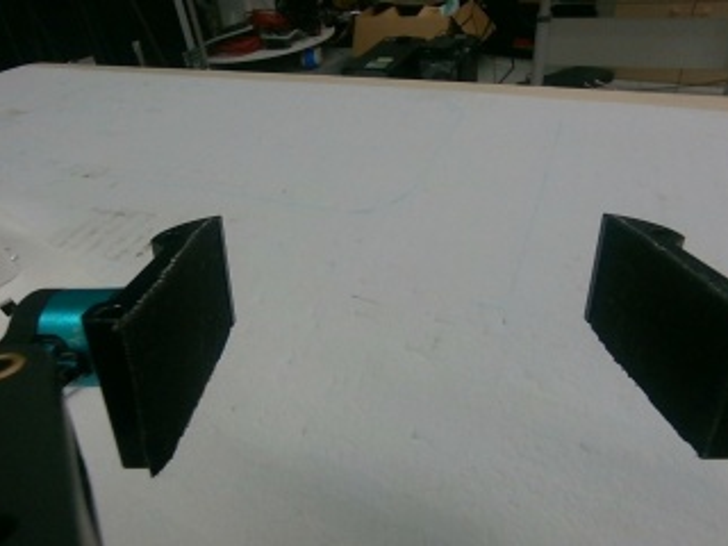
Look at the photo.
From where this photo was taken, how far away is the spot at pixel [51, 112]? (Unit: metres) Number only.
0.472
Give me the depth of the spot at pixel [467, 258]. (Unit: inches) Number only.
9.3
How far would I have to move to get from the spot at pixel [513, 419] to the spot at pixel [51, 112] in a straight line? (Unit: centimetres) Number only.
50.6
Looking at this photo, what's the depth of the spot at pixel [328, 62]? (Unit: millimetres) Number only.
2973
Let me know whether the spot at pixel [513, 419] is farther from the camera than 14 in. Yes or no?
No.
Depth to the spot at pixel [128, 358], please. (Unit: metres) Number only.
0.070
